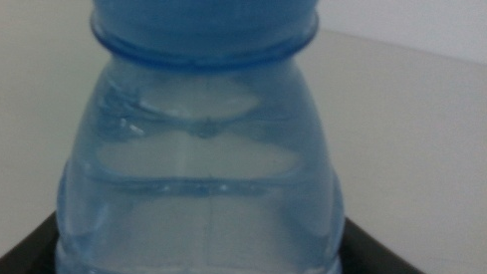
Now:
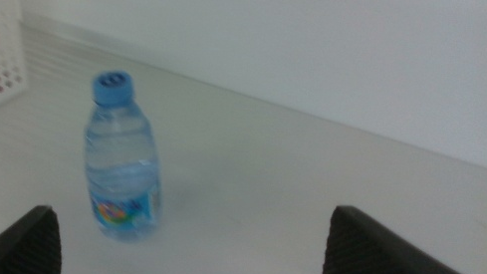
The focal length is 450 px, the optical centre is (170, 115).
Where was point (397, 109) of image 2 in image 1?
[389, 0]
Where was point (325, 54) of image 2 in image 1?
out of view
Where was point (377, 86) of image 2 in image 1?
out of view
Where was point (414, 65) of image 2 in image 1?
out of view
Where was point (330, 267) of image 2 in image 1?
on the gripper
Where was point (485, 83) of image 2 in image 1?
out of view
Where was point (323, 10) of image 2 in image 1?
out of view
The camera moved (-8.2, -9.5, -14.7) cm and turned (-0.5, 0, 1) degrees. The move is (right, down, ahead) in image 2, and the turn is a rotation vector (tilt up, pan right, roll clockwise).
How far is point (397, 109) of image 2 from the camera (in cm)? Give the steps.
In image 1: (389, 0)
Lens distortion: small
With the camera's turn undone = (389, 0) rotated by (0.5, 0, -1) degrees = (387, -8)
Shift in y = -8 - 109 = -117 px
Pixels from centre = -8 - 115 = -123 px
Depth = (focal length * move down - pixels from centre * move ahead) / shift = (450 * (-9.5) - (-123) * (-14.7)) / (-117) = (-4275 - 1808.1) / (-117) = -6083.1 / (-117) = 52.0 cm
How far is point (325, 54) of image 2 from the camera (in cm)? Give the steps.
In image 1: out of view, so can't triangulate
Estimated depth: about 53.8 cm
